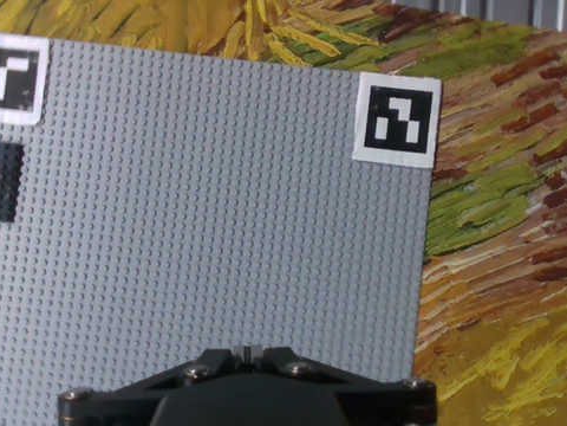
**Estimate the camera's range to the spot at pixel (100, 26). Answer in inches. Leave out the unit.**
16.6

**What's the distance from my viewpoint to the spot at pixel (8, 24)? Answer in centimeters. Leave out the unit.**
41.9

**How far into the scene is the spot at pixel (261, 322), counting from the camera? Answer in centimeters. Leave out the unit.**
42.0

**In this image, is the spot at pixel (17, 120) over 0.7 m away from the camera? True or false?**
False

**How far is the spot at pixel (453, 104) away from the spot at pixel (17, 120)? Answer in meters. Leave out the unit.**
0.347

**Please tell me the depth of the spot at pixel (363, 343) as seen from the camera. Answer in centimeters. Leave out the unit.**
42.3

